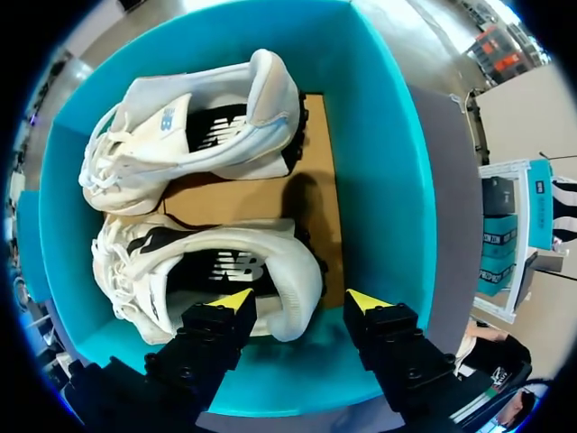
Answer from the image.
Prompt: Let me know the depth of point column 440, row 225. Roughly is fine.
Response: Roughly 23 centimetres.

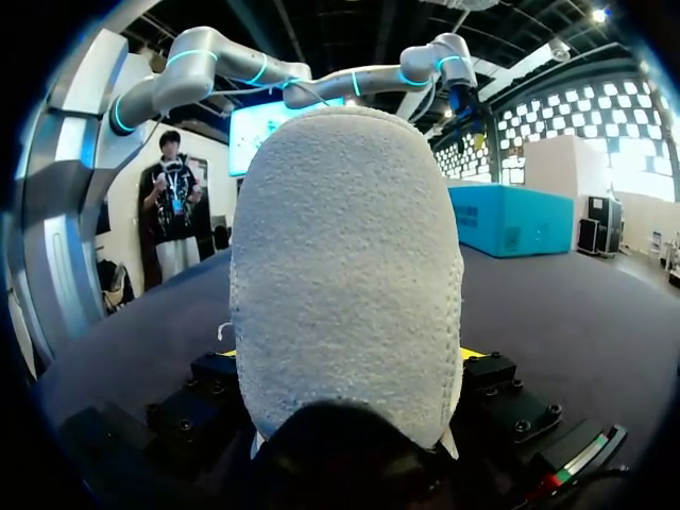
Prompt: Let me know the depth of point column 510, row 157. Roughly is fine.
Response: Roughly 404 centimetres.

